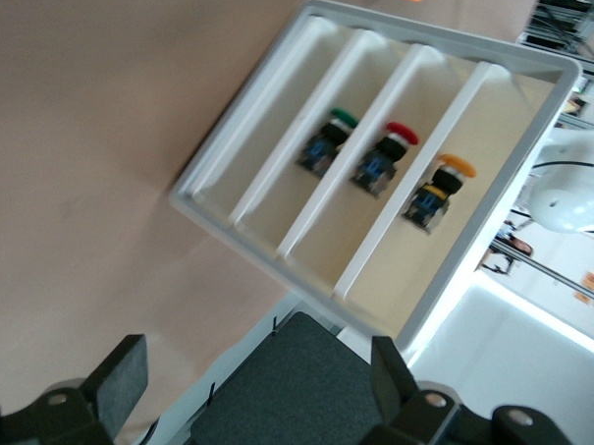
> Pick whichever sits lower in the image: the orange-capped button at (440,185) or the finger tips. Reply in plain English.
The finger tips are lower in the image.
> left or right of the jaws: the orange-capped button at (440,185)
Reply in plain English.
I'm going with right.
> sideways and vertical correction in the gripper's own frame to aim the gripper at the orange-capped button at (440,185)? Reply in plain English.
Move 16.6cm right and 7.1cm up.
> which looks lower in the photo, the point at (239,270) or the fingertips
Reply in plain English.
The fingertips are lower in the photo.
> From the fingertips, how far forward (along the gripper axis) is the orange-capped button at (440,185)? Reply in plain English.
Approx. 21.9cm.
